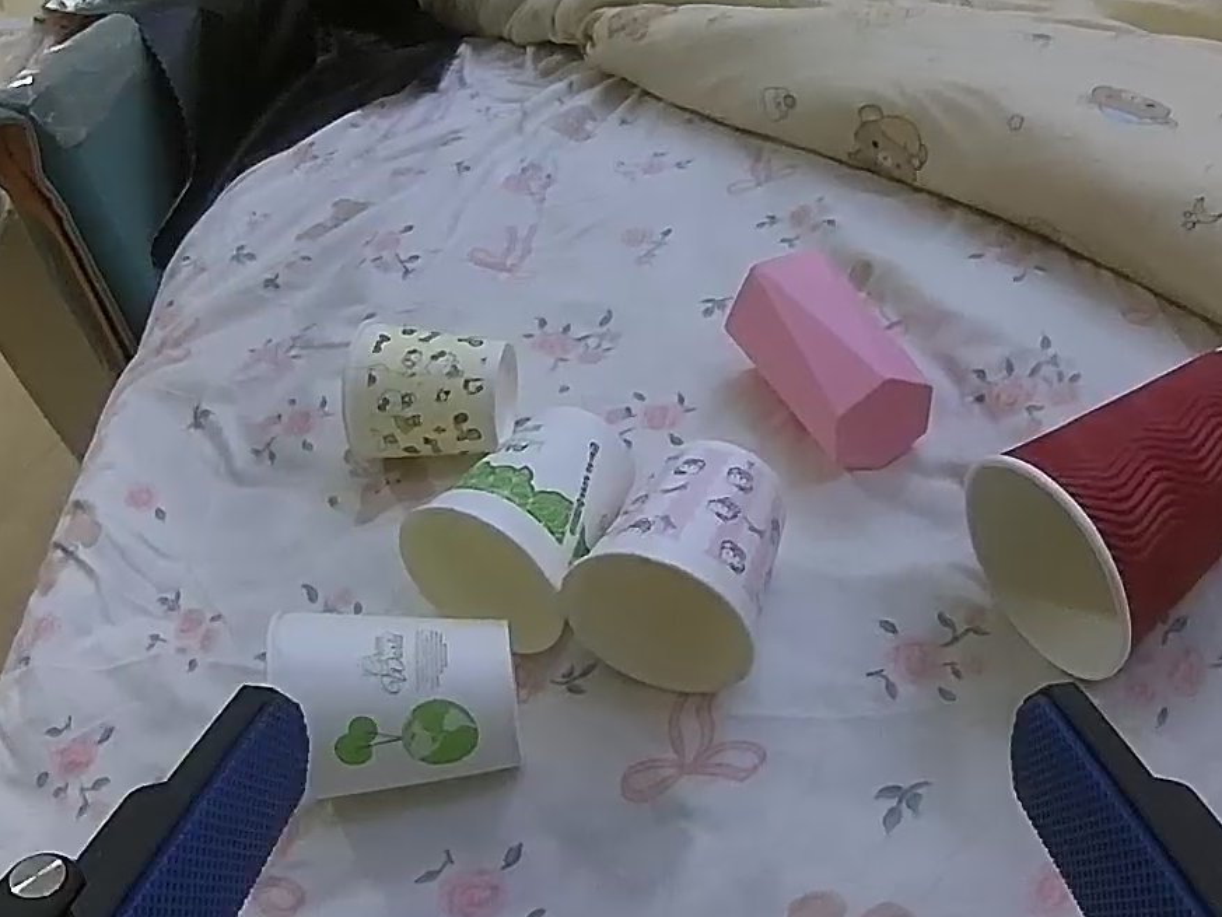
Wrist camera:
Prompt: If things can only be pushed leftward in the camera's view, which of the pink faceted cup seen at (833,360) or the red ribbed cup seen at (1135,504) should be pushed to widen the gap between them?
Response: the pink faceted cup

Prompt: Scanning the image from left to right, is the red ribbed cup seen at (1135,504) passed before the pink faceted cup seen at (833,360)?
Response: no

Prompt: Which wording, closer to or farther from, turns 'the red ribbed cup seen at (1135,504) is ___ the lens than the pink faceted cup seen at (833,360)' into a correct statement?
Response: closer to

